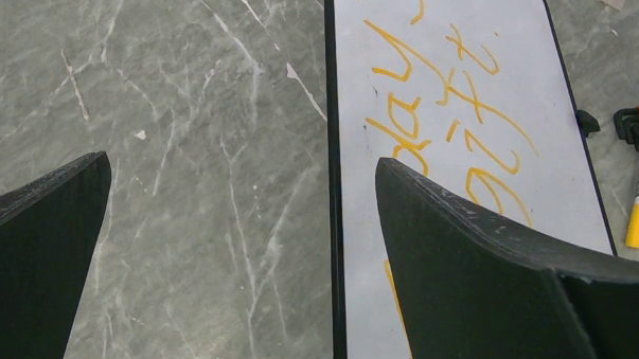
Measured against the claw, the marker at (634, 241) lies right.
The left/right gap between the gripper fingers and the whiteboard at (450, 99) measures 6 in to the right.
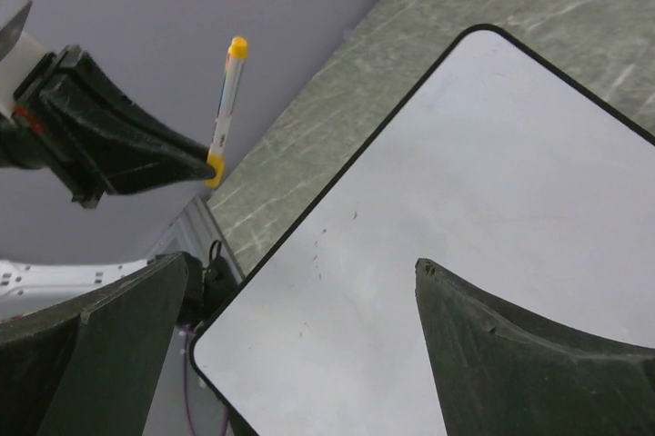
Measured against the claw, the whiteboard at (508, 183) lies right.
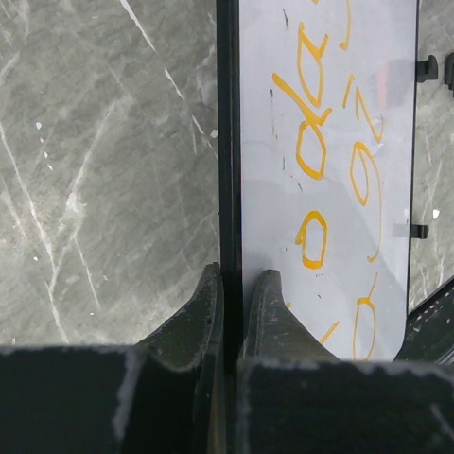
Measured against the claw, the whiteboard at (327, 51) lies right.
